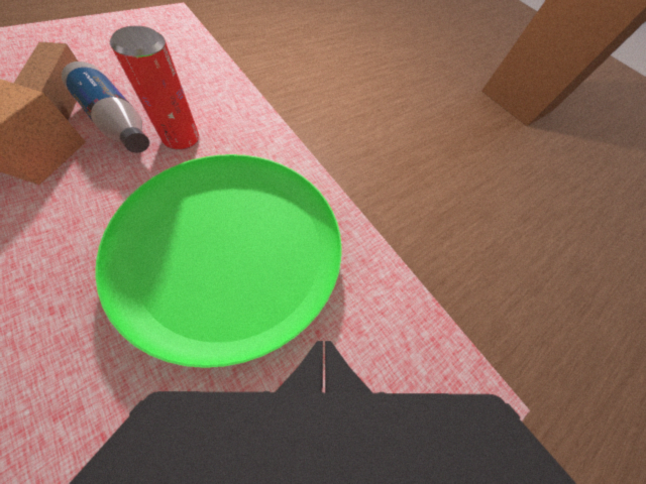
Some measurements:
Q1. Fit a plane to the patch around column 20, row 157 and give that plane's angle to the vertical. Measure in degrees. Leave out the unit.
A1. 0

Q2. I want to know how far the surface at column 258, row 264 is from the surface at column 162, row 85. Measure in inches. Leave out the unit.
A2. 9.2

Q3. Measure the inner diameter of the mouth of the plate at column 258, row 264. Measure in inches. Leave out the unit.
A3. 10.2

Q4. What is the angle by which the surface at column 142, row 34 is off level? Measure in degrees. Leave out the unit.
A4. 0

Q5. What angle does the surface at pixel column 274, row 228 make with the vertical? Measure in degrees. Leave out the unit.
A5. 90

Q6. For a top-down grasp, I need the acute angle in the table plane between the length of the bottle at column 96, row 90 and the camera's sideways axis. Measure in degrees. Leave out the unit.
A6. 47

